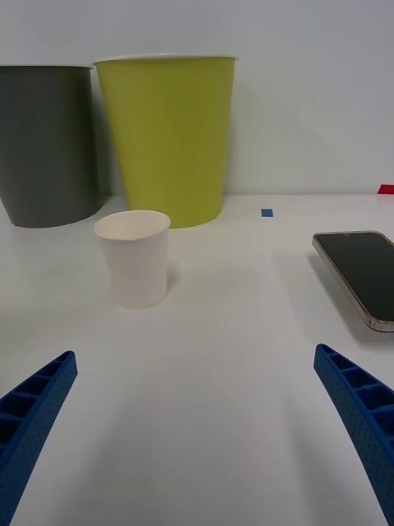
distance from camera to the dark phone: 29.5 cm
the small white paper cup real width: 6.0 cm
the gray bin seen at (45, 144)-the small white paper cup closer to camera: the small white paper cup
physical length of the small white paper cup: 10.0 cm
